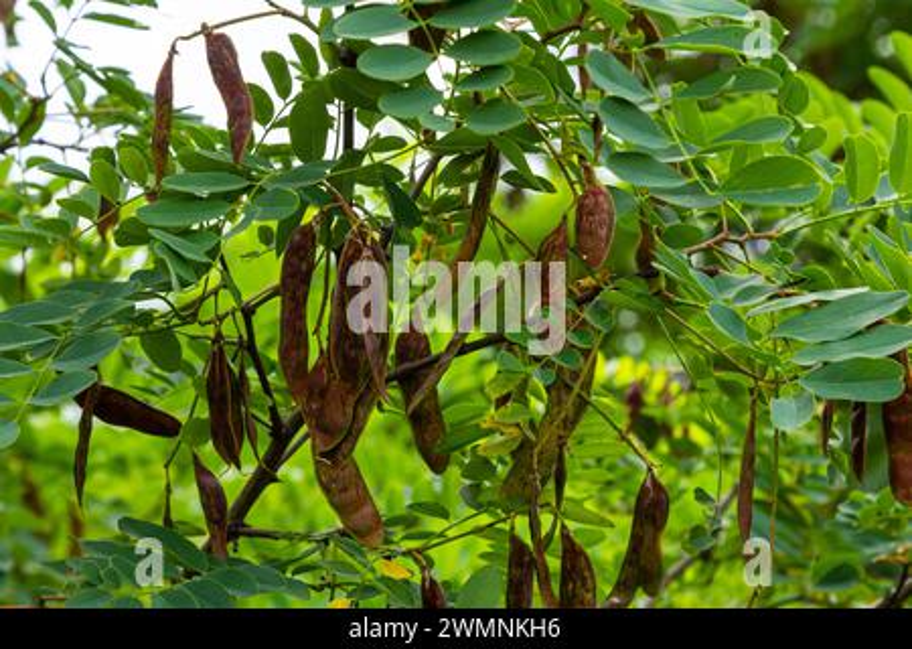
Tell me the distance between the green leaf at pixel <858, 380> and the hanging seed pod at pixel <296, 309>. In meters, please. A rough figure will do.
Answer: 0.23 metres
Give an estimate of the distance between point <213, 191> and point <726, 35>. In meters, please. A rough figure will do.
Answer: 0.22 metres
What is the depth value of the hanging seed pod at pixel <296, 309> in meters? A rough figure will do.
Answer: 0.90 metres
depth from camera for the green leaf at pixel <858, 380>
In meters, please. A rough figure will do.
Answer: 0.86 metres
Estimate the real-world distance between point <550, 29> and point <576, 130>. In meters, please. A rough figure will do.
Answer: 0.05 metres
